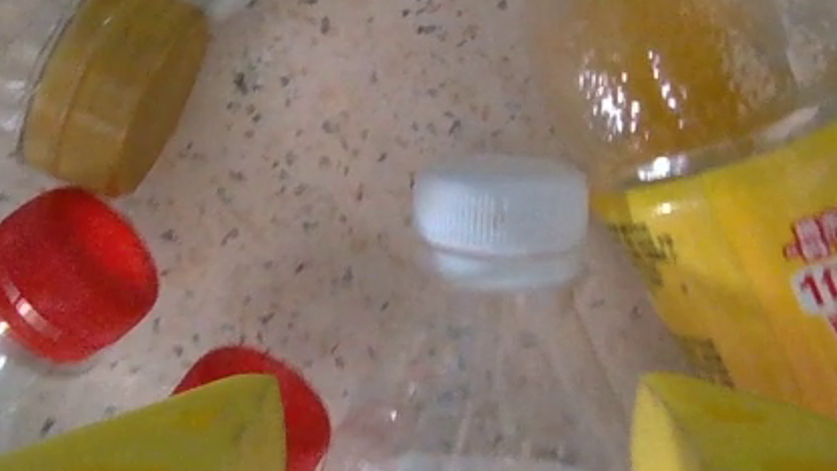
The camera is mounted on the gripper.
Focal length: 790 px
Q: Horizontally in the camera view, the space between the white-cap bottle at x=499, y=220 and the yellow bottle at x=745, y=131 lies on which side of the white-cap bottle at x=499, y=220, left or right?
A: right
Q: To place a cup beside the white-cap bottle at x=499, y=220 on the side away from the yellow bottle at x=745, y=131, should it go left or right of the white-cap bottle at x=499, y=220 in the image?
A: left
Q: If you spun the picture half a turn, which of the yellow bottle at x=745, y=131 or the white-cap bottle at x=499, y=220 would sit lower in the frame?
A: the yellow bottle
